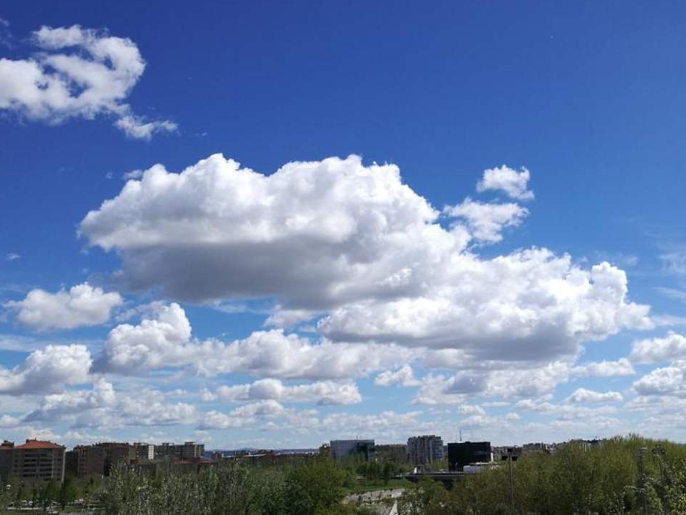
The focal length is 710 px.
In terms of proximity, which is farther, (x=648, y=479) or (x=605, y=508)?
(x=605, y=508)

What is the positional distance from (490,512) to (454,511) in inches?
353

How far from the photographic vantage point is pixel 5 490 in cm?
2118

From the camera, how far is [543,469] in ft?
159

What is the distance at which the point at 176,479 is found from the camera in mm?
32522

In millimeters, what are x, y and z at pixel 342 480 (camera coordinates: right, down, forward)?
(-36, 14007, 44085)

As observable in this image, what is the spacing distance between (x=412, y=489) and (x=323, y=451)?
746 inches

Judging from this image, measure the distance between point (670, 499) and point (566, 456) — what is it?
35.7 metres

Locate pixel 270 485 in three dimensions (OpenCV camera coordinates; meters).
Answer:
(-4.41, 14.06, 43.53)

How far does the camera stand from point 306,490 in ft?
132

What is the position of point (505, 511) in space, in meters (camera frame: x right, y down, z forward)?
(7.56, 11.83, 32.24)

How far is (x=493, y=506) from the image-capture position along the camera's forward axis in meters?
37.9

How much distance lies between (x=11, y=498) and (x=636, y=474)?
38921 mm

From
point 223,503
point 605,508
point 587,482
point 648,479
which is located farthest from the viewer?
point 587,482

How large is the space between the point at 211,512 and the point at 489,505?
17.6 m

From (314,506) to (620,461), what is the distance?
21995 millimetres

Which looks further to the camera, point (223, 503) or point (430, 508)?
point (430, 508)

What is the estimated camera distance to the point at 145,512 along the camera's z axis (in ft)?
77.5

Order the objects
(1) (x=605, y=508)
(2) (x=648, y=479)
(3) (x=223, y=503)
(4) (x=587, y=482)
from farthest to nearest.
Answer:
(4) (x=587, y=482) → (3) (x=223, y=503) → (1) (x=605, y=508) → (2) (x=648, y=479)

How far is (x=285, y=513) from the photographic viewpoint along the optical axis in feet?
125

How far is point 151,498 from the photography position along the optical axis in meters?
26.7

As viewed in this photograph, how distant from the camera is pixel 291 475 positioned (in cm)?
4479

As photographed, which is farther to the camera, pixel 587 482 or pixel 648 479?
pixel 587 482
